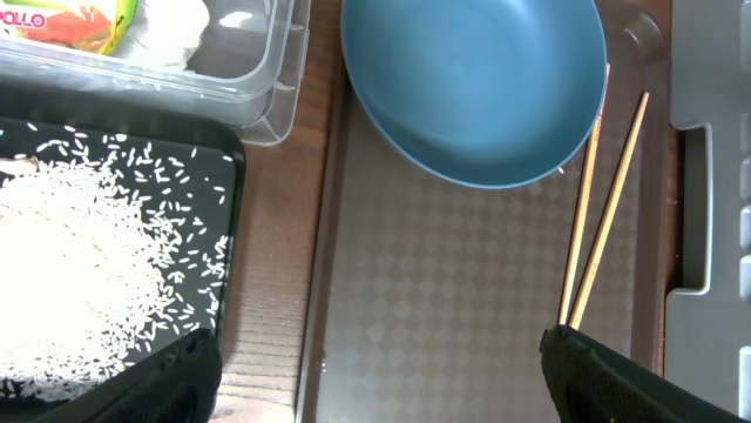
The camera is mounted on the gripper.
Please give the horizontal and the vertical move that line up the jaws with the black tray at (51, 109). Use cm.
left by 19.8 and up by 2.7
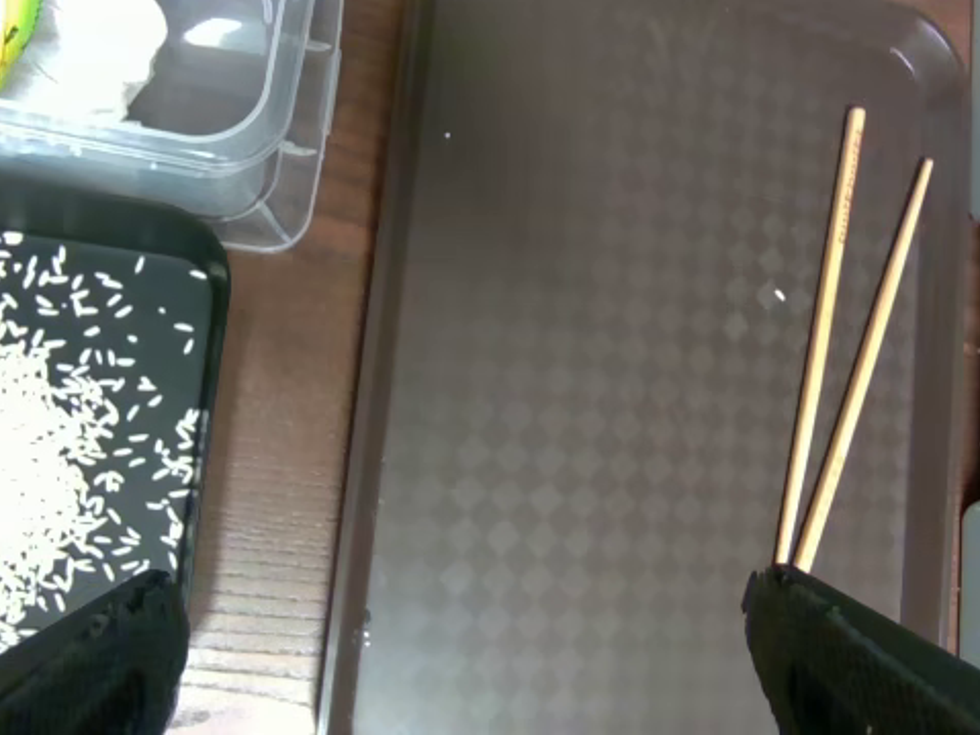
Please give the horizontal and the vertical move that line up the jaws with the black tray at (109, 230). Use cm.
left by 13.2 and up by 0.9
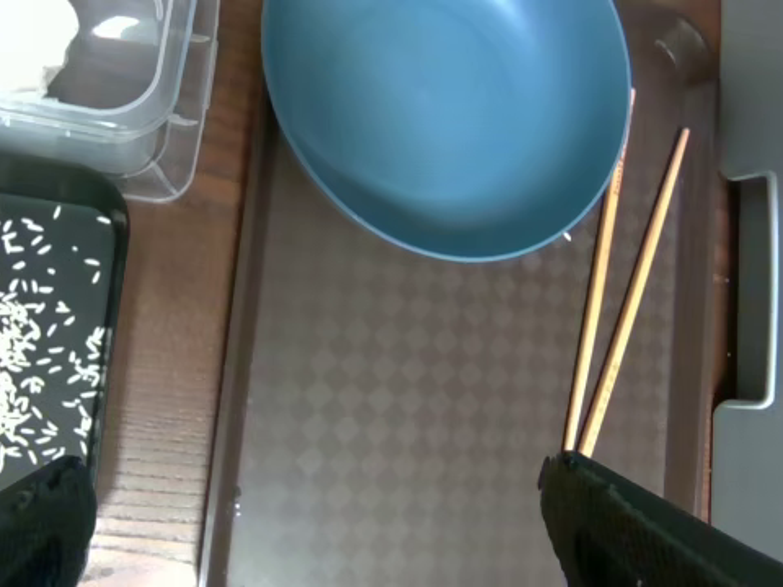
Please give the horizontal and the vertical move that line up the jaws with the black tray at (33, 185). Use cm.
left by 13.2 and up by 0.9
